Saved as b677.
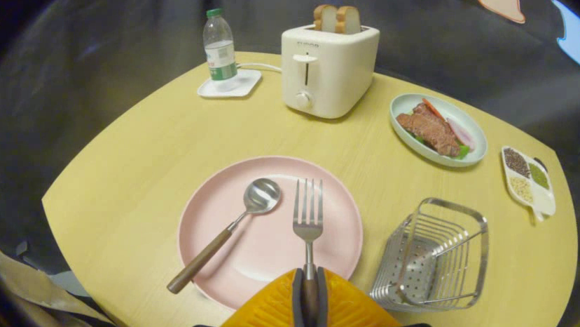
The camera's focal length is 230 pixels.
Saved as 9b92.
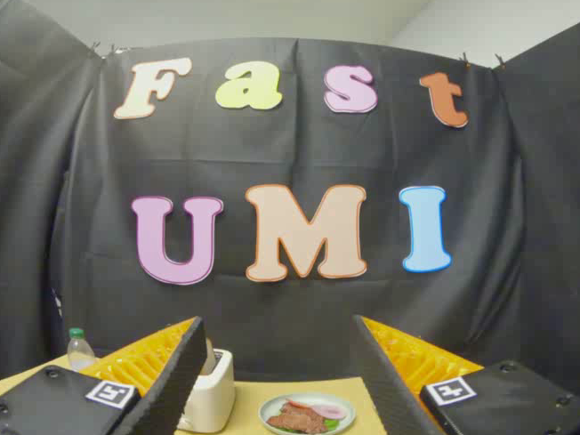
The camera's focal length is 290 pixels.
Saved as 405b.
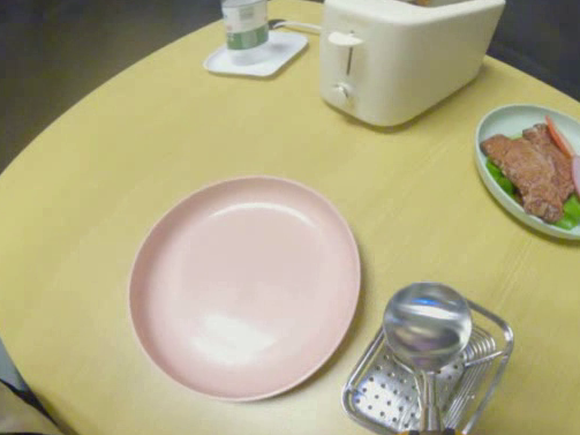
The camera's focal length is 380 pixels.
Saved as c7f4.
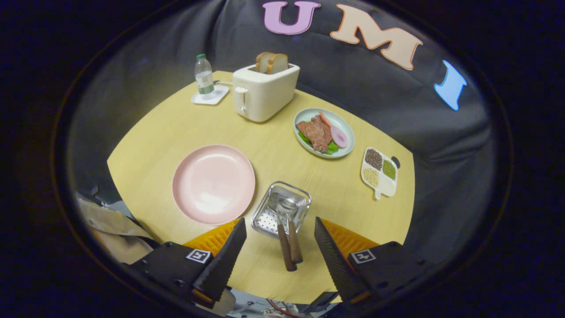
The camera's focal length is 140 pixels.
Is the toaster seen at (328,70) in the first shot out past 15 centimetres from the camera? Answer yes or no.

Yes.

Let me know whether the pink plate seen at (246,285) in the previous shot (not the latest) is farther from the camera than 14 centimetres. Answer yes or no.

Yes.

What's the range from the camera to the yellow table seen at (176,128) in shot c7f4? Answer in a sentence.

The yellow table seen at (176,128) in shot c7f4 has a depth from the camera of 39 centimetres.

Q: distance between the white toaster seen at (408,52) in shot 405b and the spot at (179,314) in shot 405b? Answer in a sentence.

Measured point to point, the white toaster seen at (408,52) in shot 405b and the spot at (179,314) in shot 405b are 35 centimetres apart.

